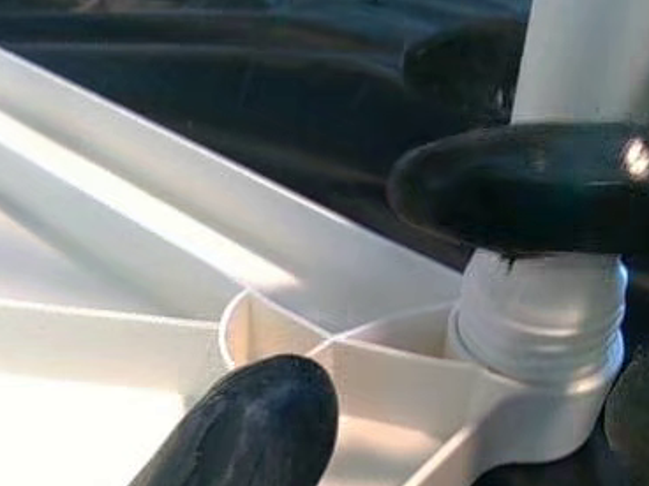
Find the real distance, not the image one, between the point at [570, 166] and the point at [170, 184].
Around 193 mm.
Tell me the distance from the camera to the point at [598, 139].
Around 143 mm.
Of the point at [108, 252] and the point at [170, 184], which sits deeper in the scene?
The point at [170, 184].
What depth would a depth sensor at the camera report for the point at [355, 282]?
Around 244 mm.
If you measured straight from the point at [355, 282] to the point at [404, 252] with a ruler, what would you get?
Around 24 mm.
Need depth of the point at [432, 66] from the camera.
Around 211 mm.
